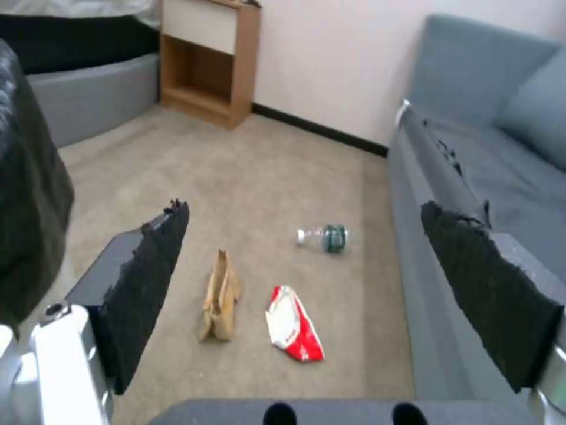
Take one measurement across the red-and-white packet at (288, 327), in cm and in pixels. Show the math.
Real span ≈ 9.5 cm
Endpoints: (270, 335), (309, 318)
Span in the image = sqrt((309 - 270)^2 + (335 - 318)^2) = 43 px
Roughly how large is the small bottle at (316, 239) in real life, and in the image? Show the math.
Real span ≈ 16.1 cm
Endpoints: (296, 239), (348, 239)
Span in the image = 348 - 296 = 52 px
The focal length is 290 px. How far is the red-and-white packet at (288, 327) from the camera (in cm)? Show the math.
Depth = focal length * real span / span in the image = 290 * 9.5 / 43 = 64.1 cm
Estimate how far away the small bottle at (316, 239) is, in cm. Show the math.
Depth = focal length * real span / span in the image = 290 * 16.1 / 52 = 89.8 cm
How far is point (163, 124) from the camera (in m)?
1.333
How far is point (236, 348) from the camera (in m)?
0.598
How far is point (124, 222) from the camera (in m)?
0.804
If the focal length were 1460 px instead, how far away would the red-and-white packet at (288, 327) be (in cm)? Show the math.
Depth = focal length * real span / span in the image = 1460 * 9.5 / 43 = 322.6 cm
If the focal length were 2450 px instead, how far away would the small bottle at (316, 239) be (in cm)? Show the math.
Depth = focal length * real span / span in the image = 2450 * 16.1 / 52 = 758.6 cm
